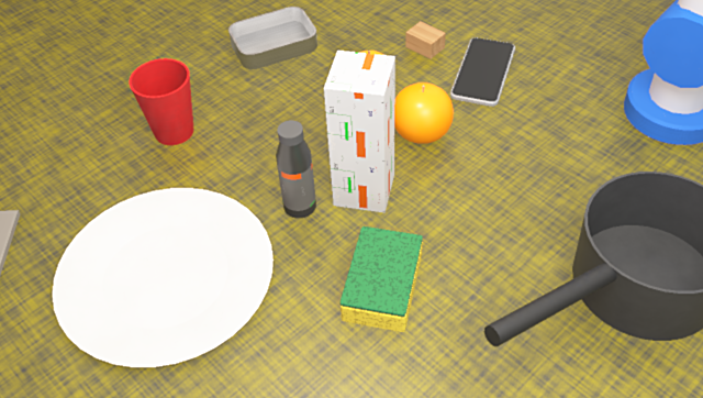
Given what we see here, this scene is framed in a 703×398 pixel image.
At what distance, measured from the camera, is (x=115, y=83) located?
3.981 feet

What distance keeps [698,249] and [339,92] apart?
1.532 ft

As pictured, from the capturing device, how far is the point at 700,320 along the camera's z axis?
86.3cm

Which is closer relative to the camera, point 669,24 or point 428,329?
point 428,329

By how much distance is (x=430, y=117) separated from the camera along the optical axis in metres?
1.044

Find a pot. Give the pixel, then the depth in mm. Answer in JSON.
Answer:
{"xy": [651, 250], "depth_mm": 961}

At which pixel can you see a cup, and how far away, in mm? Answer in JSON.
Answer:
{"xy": [169, 108], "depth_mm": 1056}

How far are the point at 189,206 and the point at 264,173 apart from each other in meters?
0.113

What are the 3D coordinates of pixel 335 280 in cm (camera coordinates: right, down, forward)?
(-1.9, 9.8, 95.3)

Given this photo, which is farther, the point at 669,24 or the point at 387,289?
the point at 669,24

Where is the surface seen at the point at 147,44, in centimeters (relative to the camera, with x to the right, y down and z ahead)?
(-33.0, -25.0, 127.5)

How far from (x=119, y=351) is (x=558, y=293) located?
0.480 meters

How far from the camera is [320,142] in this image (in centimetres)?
111.0

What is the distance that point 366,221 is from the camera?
1.012 m

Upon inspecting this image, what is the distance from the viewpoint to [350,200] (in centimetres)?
101.6

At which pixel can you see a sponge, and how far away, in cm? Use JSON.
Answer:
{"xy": [381, 278], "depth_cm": 90.7}

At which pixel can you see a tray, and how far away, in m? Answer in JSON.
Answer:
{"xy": [272, 37], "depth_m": 1.268}

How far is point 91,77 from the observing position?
48.21 inches

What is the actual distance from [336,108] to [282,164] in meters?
0.103

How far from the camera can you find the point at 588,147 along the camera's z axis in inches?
42.66
